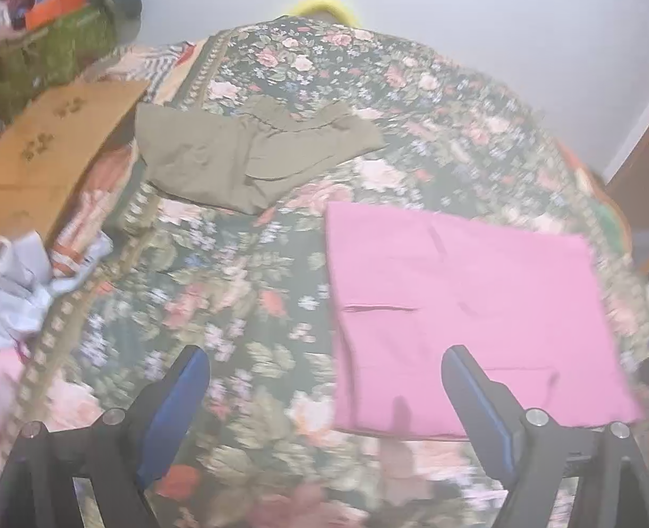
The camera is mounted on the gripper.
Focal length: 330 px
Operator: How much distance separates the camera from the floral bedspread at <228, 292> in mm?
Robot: The floral bedspread at <228, 292> sits 229 mm from the camera.
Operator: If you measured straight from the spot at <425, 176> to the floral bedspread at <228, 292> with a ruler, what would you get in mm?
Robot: The 3D distance between the spot at <425, 176> and the floral bedspread at <228, 292> comes to 254 mm.
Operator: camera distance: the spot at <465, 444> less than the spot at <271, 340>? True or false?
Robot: True
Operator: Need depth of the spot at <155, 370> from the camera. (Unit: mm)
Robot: The distance between the lens and the spot at <155, 370> is 236 mm.
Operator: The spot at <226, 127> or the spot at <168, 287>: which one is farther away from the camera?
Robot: Comparing how far the spot at <226, 127> and the spot at <168, 287> are from the camera, the farther is the spot at <226, 127>.
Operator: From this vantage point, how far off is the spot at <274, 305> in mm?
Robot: The estimated depth of the spot at <274, 305> from the camera is 216 mm.
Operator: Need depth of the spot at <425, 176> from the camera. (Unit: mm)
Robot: The spot at <425, 176> lies at roughly 355 mm from the camera.
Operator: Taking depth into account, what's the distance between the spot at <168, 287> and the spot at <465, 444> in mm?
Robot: The 3D distance between the spot at <168, 287> and the spot at <465, 444> comes to 280 mm.
